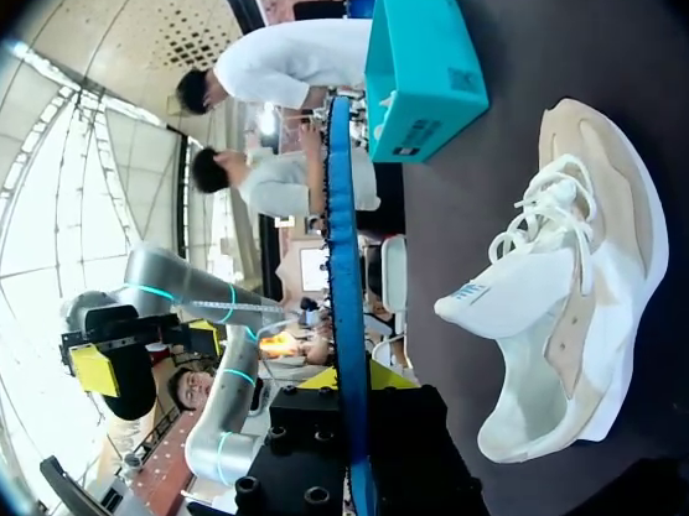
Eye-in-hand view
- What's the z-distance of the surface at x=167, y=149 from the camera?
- approx. 196.1in
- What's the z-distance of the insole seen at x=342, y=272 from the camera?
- approx. 3.0in
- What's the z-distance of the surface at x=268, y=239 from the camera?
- approx. 294.7in
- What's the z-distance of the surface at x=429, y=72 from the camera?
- approx. 11.1in
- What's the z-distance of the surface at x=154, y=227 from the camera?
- approx. 187.3in
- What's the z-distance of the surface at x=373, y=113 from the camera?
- approx. 25.0in
